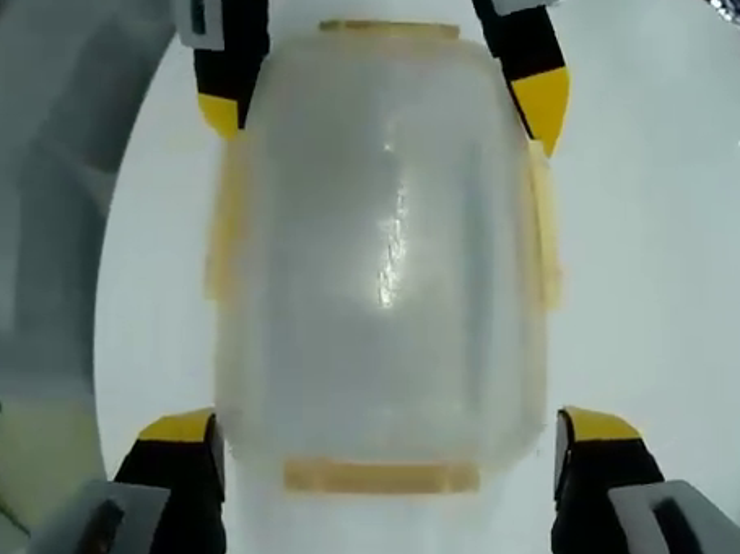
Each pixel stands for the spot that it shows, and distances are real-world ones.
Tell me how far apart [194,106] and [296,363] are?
18.8 centimetres

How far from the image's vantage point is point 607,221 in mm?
184

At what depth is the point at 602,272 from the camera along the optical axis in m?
0.18

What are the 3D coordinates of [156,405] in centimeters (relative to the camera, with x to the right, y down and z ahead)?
(-12.7, 7.9, 16.7)

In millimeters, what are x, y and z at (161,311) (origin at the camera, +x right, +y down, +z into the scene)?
(-122, 22, 175)

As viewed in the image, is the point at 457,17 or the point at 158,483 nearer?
the point at 158,483

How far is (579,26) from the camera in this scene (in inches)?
8.37

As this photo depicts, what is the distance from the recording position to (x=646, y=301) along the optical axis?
17.6 centimetres

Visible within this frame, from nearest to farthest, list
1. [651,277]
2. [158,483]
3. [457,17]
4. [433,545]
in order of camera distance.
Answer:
[158,483]
[433,545]
[651,277]
[457,17]

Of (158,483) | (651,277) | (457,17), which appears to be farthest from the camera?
(457,17)

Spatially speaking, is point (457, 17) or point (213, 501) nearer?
point (213, 501)

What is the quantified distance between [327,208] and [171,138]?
144mm

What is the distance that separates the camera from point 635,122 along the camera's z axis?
197 millimetres

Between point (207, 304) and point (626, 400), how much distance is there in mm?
263

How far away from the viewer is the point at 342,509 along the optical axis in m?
0.16

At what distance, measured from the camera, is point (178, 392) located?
169 millimetres

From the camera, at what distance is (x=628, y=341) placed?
0.565ft

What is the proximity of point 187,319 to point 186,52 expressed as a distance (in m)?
0.21

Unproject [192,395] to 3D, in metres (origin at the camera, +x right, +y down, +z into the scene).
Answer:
(-0.100, 0.069, 0.169)

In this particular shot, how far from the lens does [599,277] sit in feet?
0.58

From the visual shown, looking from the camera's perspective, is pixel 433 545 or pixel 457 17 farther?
pixel 457 17

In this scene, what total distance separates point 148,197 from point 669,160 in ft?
1.29

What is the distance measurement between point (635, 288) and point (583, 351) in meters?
0.06
